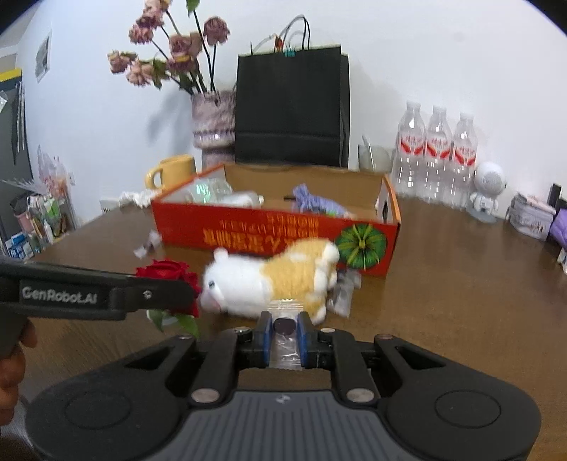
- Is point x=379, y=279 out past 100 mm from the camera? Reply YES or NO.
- YES
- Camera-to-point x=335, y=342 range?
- Maybe 90 mm.
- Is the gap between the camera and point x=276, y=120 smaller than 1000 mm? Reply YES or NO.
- YES
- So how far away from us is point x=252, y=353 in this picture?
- Maybe 88 mm.
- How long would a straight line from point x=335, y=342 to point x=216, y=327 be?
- 169 mm or so.
